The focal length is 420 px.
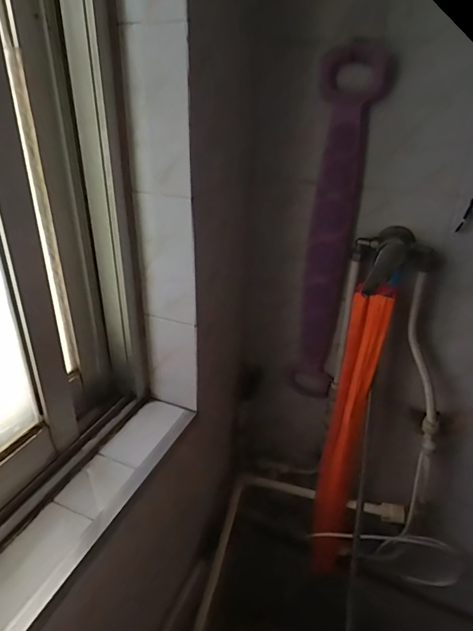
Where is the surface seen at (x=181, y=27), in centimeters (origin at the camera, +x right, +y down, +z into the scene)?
(-6.5, -33.5, 48.8)

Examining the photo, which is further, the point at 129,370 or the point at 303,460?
the point at 303,460

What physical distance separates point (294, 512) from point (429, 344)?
1.713ft

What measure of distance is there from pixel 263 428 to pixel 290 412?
84 millimetres

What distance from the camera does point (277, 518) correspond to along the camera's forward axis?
1.023 m

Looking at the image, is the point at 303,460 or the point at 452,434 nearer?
the point at 452,434

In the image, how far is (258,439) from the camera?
97.5 centimetres

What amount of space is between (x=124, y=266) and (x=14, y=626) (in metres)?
0.457

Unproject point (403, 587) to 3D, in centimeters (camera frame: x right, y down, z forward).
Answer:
(40.0, 64.9, 99.9)

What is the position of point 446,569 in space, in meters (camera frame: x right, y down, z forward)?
(0.466, 0.564, 0.929)

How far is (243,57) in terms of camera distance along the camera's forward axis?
608mm

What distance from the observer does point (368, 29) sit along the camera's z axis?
550 mm

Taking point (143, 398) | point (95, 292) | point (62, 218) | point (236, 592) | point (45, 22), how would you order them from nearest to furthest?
1. point (45, 22)
2. point (62, 218)
3. point (95, 292)
4. point (143, 398)
5. point (236, 592)

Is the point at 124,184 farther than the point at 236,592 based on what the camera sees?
No

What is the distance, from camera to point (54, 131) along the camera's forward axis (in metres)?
0.535

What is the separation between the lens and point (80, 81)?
1.757ft

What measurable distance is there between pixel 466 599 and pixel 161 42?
1223 millimetres

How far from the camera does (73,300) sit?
634mm

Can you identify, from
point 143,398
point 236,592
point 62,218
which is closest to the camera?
point 62,218

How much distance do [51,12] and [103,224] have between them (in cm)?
25.7

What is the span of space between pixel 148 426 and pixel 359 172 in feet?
1.803

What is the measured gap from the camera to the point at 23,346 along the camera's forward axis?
53.1 cm

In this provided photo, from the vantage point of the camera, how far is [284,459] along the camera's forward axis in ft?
3.159
